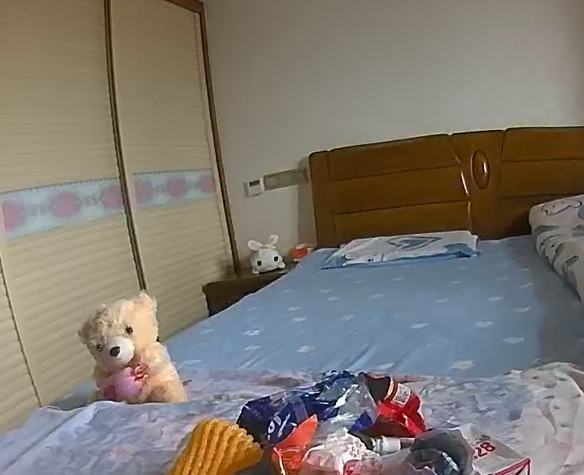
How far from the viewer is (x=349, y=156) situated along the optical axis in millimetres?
2576

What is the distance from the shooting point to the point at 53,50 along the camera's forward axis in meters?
1.83

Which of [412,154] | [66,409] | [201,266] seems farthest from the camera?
[201,266]

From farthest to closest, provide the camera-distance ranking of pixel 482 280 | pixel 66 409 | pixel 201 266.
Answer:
pixel 201 266 → pixel 482 280 → pixel 66 409

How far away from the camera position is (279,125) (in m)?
2.78

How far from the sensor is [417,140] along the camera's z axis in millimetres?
2424

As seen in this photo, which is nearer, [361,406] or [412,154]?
[361,406]

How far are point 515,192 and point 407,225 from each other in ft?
1.91

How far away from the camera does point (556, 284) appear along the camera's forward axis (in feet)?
4.12

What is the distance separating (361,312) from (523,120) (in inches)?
62.23

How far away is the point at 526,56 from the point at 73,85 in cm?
214.4

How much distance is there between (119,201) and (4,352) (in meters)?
0.92

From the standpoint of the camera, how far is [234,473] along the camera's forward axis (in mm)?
282

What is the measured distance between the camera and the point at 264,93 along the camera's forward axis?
2.81 meters

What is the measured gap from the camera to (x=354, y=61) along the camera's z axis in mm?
2574

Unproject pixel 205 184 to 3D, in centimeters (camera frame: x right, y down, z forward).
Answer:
(-50.8, -32.1, 280.9)

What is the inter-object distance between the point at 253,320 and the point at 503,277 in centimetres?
78.9

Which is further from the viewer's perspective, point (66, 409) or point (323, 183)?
point (323, 183)

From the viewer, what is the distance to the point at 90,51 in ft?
6.72

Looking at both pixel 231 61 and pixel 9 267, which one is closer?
pixel 9 267

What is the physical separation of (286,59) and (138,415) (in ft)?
8.13

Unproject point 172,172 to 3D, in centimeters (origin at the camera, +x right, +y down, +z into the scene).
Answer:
(-64.1, -37.1, 255.6)

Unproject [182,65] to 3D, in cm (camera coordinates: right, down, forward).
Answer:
(-66.1, -103.9, 271.5)
